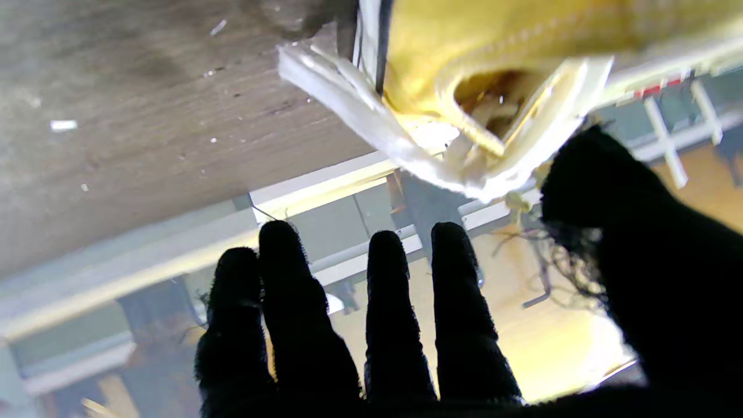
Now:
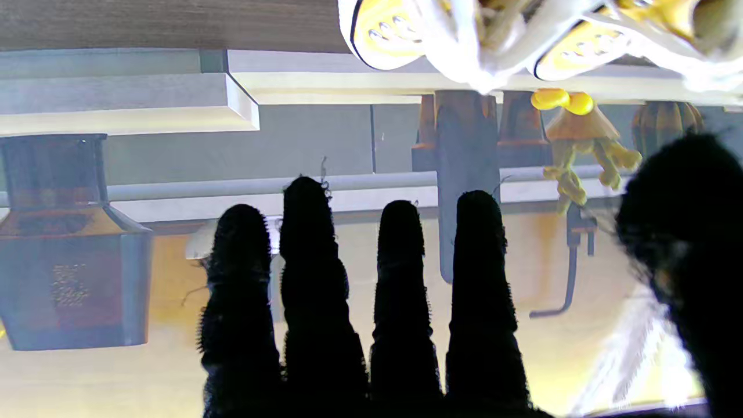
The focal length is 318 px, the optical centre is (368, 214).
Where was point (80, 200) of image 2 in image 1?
[180, 322]
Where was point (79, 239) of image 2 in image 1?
[184, 348]
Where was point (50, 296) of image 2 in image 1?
[176, 394]
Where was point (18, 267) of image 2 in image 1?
[150, 381]
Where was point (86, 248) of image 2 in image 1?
[190, 353]
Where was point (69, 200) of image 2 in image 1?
[172, 324]
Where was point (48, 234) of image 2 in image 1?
[164, 352]
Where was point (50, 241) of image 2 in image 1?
[166, 356]
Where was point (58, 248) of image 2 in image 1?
[173, 359]
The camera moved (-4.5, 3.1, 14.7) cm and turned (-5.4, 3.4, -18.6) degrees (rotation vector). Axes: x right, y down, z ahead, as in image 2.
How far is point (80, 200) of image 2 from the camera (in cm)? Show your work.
Match in image 1: (180, 322)
Lens distortion: small
Without the rotation = (180, 322) rotated by (5.4, -3.4, 18.6) degrees = (137, 224)
Parallax in x = 137 - 80 = 57 px
Pixels from centre = 137 - 368 = -231 px
Depth = (focal length × move right - pixels from centre × move ahead) / parallax = (318 × (-4.5) - (-231) × 14.7) / 57 = (-1431 - (-3395.7)) / 57 = 1964.7 / 57 = 34.5 cm
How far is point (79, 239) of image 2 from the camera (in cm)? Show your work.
Match in image 1: (184, 348)
Lens distortion: small
Without the rotation = (184, 348) rotated by (5.4, -3.4, 18.6) degrees = (134, 250)
Parallax in x = 134 - 79 = 55 px
Pixels from centre = 134 - 368 = -234 px
Depth = (focal length × move right - pixels from centre × move ahead) / parallax = (318 × (-4.5) - (-234) × 14.7) / 55 = (-1431 - (-3439.8)) / 55 = 2008.8 / 55 = 36.5 cm
